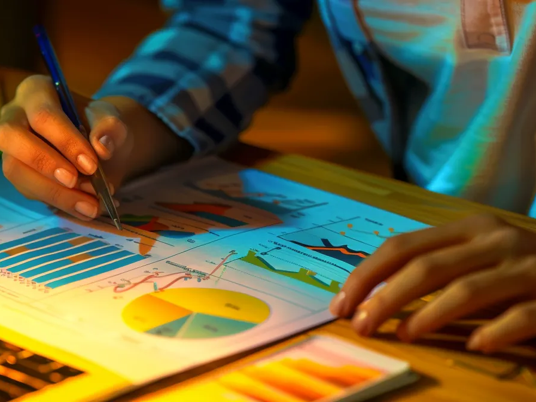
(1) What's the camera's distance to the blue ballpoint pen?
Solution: Approx. 81.4 cm.
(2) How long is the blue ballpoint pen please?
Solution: Approx. 13.9 cm.
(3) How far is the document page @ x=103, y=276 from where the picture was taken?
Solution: Approx. 69.5 cm.
